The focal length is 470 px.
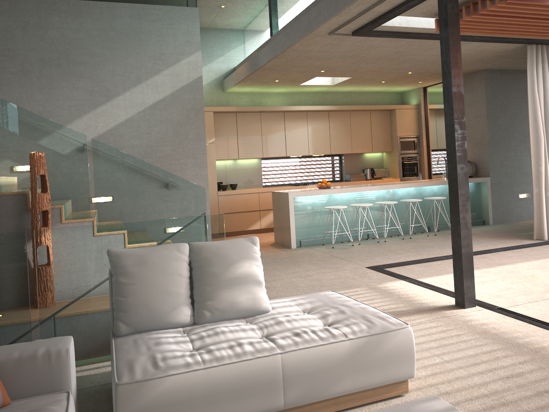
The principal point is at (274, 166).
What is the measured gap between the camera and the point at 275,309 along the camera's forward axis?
307cm

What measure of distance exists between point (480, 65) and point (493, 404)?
7.28m

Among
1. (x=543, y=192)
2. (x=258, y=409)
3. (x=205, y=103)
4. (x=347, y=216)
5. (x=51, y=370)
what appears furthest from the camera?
(x=205, y=103)

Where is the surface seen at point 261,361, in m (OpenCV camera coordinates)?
(-0.06, 0.96, 2.32)

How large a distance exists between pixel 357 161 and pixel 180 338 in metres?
8.83

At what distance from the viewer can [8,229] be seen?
16.3 feet

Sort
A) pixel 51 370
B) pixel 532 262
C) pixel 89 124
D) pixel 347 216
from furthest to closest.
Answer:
pixel 347 216 > pixel 89 124 > pixel 532 262 > pixel 51 370

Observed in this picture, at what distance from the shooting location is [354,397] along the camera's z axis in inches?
99.5

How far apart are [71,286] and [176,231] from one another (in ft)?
2.65

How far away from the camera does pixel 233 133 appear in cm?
964

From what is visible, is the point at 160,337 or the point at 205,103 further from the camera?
the point at 205,103

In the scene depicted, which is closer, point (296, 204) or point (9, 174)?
point (9, 174)

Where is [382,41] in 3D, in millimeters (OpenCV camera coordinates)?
(1479, -1705, 6485)

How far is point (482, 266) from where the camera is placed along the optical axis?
18.8 feet

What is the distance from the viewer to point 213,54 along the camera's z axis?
9931mm

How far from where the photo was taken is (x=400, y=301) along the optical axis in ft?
14.5

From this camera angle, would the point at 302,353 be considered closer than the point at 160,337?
Yes

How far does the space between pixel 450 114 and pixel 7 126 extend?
4.49 metres

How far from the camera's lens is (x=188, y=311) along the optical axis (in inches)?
112

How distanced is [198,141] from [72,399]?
17.3 ft

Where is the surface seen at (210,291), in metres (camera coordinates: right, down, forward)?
(-0.39, 0.76, 2.90)

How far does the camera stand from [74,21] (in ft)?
21.5

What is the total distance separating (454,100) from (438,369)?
224 centimetres
